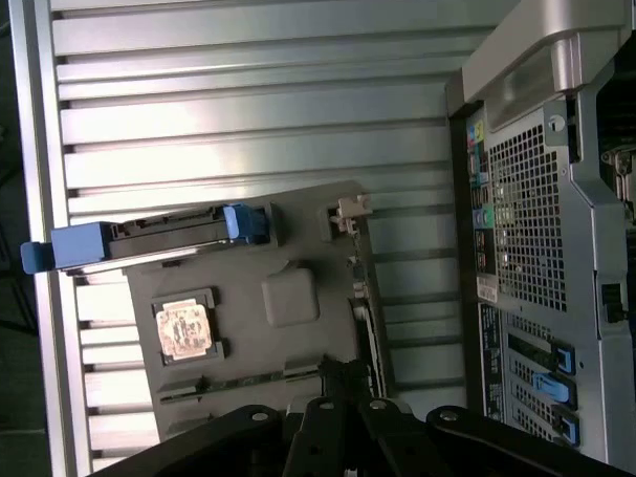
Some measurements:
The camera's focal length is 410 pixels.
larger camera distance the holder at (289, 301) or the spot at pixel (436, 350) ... the spot at pixel (436, 350)
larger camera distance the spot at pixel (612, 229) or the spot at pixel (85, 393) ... the spot at pixel (85, 393)
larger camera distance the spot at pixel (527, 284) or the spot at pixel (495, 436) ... the spot at pixel (527, 284)
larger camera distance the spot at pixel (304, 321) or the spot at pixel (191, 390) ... the spot at pixel (191, 390)
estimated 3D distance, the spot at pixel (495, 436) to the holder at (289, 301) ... 5.8 inches
